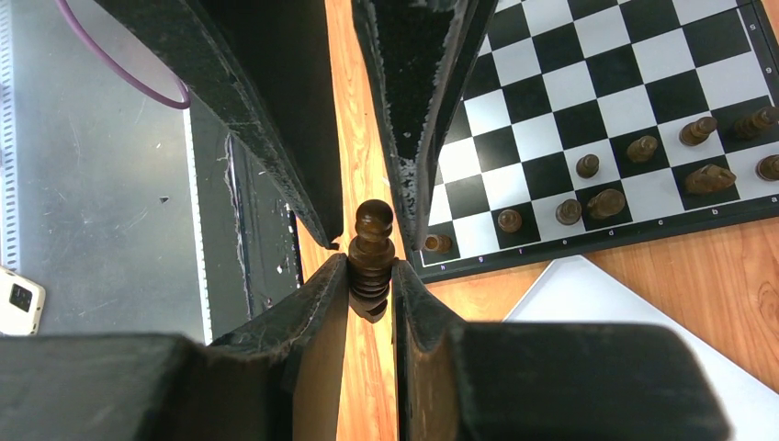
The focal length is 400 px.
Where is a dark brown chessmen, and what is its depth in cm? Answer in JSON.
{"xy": [696, 132], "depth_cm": 25.2}
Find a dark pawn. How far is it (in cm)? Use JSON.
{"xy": [750, 126], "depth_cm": 24.8}
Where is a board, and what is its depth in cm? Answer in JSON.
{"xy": [599, 73], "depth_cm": 29.3}
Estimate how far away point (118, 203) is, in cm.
49.6
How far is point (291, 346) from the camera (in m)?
0.07
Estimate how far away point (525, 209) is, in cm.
30.5
